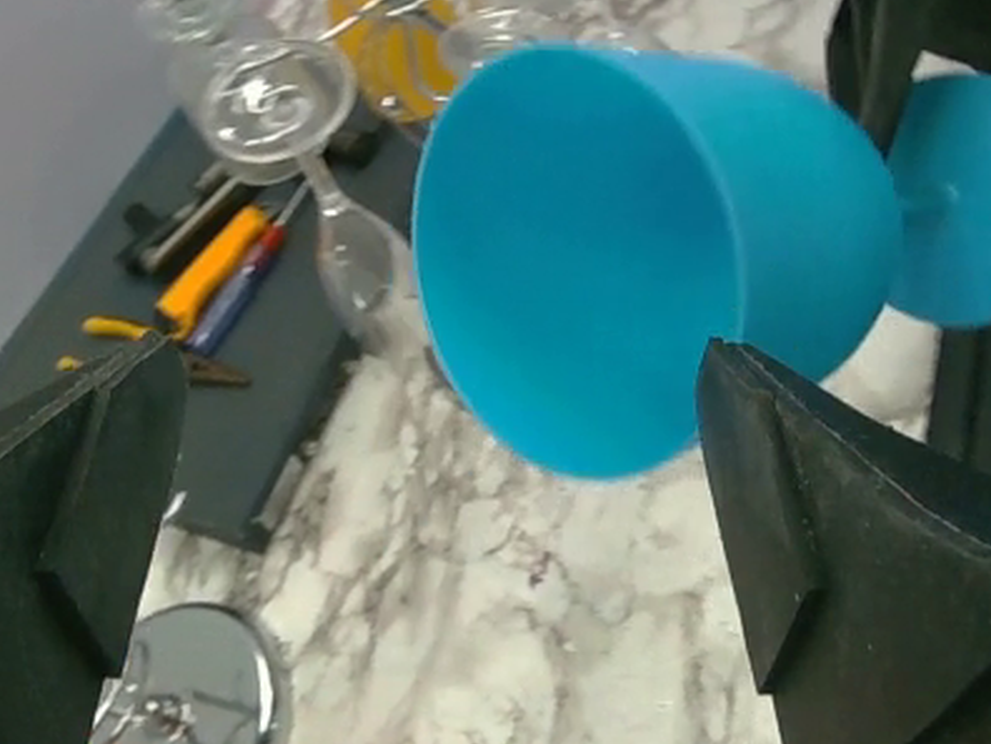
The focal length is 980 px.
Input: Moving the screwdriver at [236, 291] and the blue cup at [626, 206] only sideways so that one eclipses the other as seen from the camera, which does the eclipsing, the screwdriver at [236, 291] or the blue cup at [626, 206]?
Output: The blue cup.
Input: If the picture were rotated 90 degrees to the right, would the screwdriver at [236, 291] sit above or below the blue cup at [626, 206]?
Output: Above.
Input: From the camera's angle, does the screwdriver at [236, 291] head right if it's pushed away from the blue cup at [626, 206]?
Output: No.
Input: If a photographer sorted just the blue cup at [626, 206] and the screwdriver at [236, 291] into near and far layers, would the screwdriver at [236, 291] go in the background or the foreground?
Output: The background.
